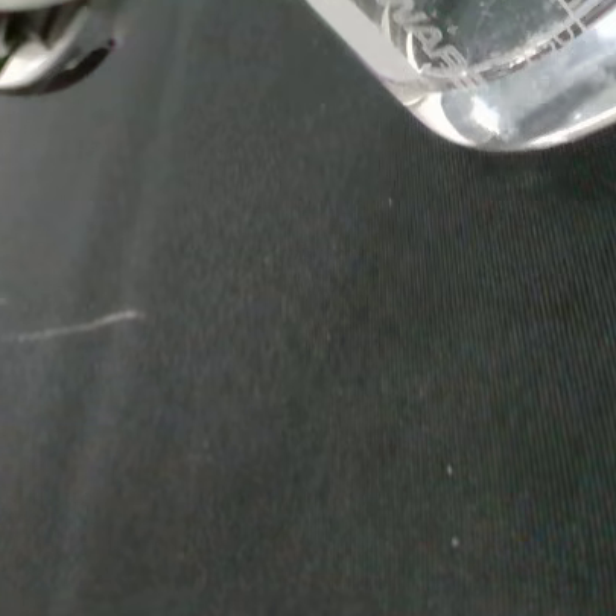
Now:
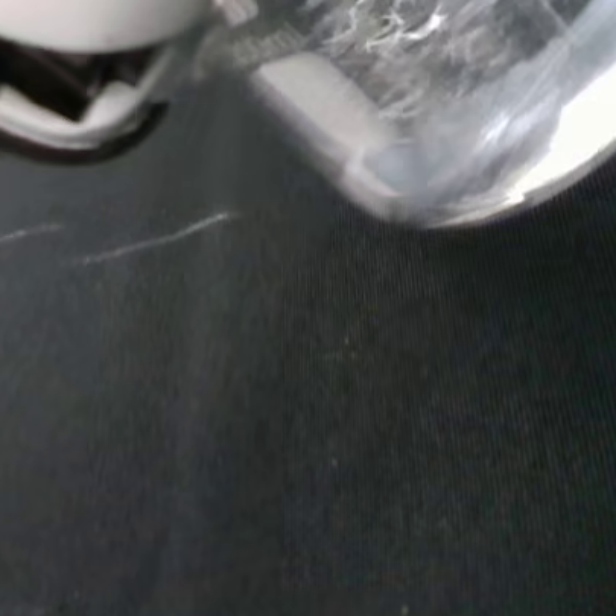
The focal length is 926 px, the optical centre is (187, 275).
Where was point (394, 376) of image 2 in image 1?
[236, 483]
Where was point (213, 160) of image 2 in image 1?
[131, 257]
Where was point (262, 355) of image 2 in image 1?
[143, 449]
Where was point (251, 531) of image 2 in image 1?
[113, 614]
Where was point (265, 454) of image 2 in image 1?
[133, 543]
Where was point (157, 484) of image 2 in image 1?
[48, 561]
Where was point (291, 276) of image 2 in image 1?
[174, 378]
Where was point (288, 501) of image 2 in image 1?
[144, 589]
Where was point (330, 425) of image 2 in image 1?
[184, 522]
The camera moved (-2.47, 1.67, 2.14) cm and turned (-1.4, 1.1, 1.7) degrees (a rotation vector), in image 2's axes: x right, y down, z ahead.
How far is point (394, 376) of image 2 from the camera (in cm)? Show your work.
In image 1: (236, 483)
Lens distortion: small
Corrected for the turn = (236, 483) rotated by (1.4, -1.1, -1.7) degrees = (224, 458)
Disparity in x = 224 − 394 = -170 px
Pixels from centre = 224 − 187 = 37 px
Depth = (focal length × move right − pixels from centre × move ahead) ÷ disparity = (926 × (-2.47) − 37 × 2.14) ÷ (-170) = (-2287.22 − 79.18) ÷ (-170) = -2366.4 ÷ (-170) = 13.9 cm
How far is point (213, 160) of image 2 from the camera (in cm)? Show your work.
In image 1: (131, 257)
Lens distortion: small
Corrected for the turn = (131, 257) rotated by (1.4, -1.1, -1.7) degrees = (112, 236)
Disparity in x = 112 − 213 = -101 px
Pixels from centre = 112 − 187 = -75 px
Depth = (focal length × move right − pixels from centre × move ahead) ÷ disparity = (926 × (-2.47) − (-75) × 2.14) ÷ (-101) = (-2287.22 − (-160.5)) ÷ (-101) = -2126.72 ÷ (-101) = 21.1 cm
